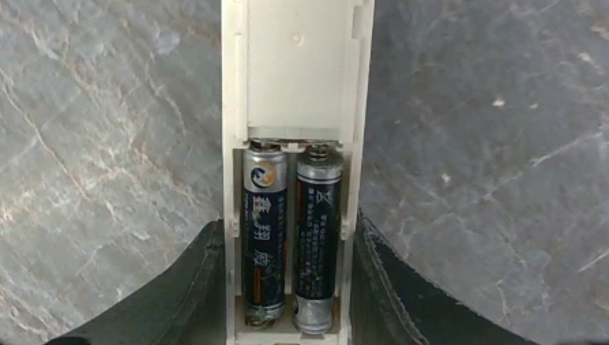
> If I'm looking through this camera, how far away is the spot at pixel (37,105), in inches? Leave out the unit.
5.9
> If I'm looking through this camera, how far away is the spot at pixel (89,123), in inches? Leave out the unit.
6.1
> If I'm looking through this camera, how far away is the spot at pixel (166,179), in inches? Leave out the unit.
6.4
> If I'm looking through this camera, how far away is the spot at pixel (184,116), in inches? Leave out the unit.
6.2
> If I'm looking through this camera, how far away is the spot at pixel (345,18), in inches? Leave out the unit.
4.4
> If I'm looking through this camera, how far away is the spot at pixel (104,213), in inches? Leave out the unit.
6.4
